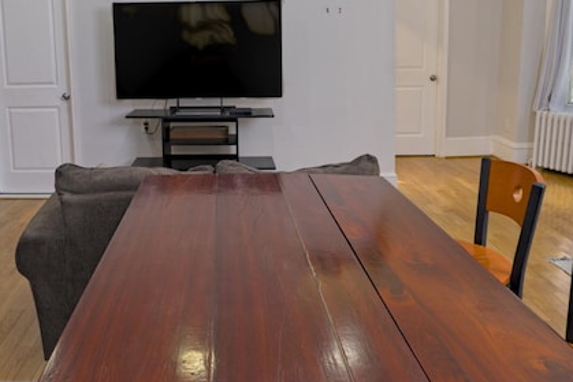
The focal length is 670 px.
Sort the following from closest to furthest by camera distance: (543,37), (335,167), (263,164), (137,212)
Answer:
(137,212) → (335,167) → (263,164) → (543,37)

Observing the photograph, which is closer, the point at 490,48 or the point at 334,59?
the point at 334,59

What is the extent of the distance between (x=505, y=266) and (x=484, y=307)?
3.82 ft

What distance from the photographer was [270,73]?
18.1 ft

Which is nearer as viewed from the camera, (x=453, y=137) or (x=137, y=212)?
(x=137, y=212)

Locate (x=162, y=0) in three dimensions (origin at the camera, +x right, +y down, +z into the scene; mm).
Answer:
(-1045, -1598, 5487)

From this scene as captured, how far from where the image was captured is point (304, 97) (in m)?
5.80

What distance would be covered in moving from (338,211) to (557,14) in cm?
529

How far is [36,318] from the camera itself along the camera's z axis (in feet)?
10.7

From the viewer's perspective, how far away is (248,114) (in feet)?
17.7

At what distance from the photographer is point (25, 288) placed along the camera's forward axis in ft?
12.0

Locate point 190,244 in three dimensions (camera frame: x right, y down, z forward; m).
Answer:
(-0.25, 0.14, 1.69)

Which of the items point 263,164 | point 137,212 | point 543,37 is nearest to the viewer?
point 137,212

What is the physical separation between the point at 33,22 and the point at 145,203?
4.06 metres

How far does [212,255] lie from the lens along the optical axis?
162cm

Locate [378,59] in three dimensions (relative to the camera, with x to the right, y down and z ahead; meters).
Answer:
(0.79, -1.14, 5.79)

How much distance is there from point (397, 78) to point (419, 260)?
6.05 metres

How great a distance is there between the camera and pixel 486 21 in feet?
23.9

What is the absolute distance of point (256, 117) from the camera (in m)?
5.40

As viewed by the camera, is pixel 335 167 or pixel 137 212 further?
pixel 335 167

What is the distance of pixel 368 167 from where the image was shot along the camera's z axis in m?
2.78

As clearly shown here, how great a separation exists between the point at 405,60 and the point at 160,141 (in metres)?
3.07

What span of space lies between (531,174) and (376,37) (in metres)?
3.64
